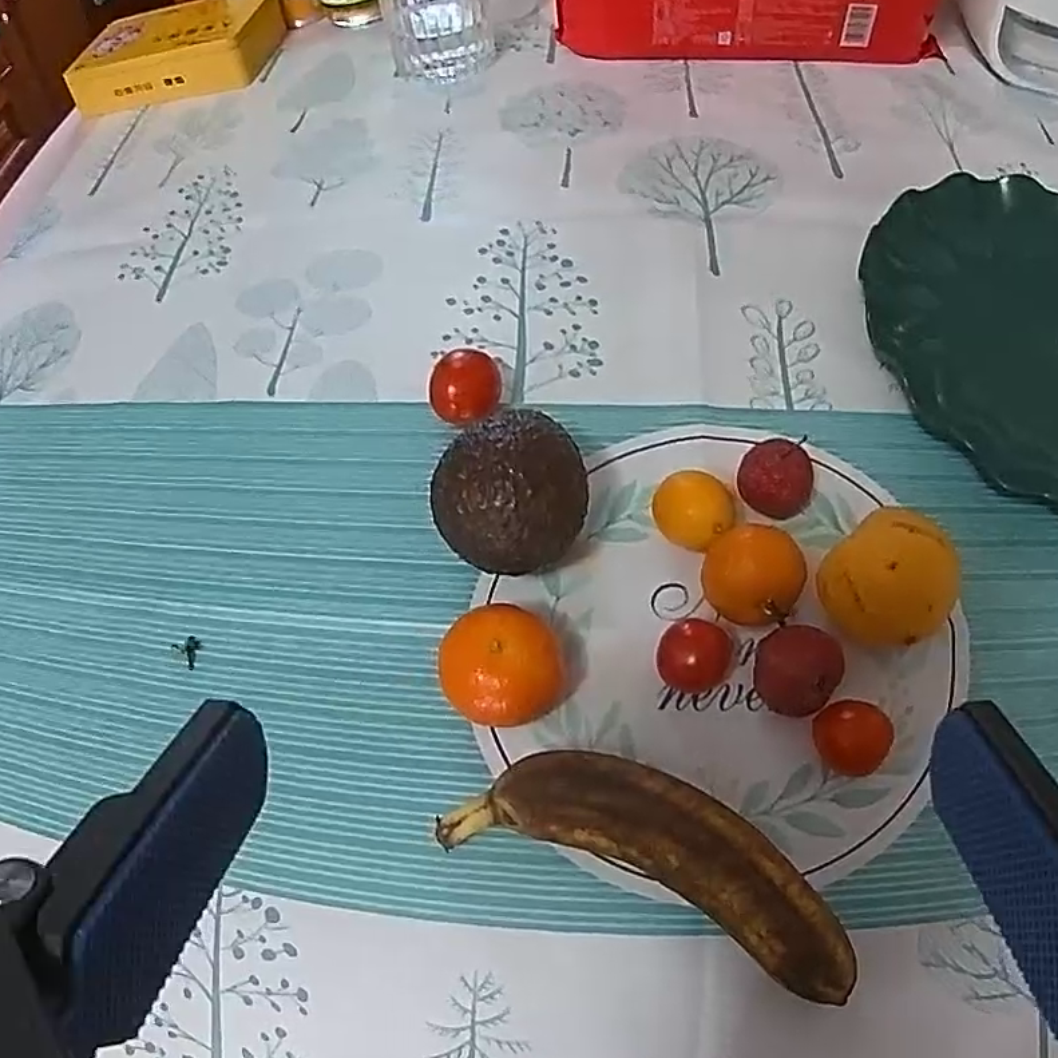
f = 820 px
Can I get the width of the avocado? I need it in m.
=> Approximately 0.060 metres.
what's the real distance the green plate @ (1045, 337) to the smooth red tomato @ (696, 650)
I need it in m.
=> Approximately 0.265 metres.
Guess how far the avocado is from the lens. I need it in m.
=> Approximately 0.302 metres.
